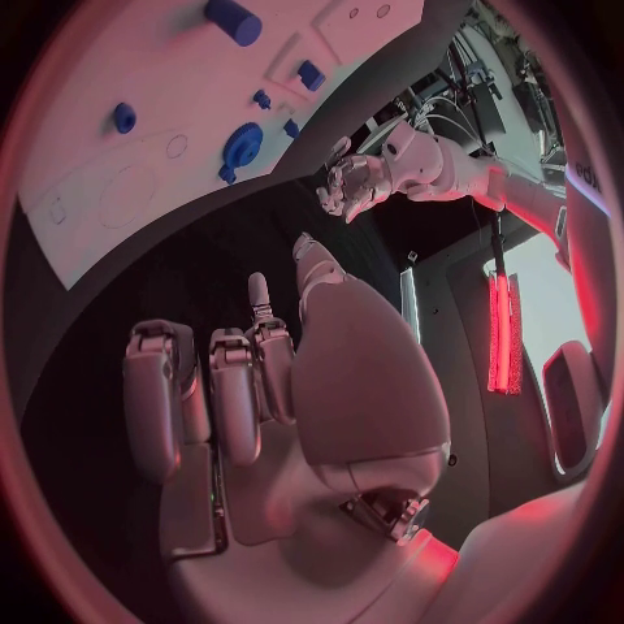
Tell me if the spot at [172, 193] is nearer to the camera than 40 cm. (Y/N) Y.
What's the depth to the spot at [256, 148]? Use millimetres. ~203 mm.
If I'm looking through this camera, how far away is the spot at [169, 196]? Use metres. ~0.160 m.
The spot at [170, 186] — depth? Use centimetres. ~14.8 cm.
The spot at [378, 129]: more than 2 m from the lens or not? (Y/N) N.
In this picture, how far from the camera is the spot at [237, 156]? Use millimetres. ~192 mm.
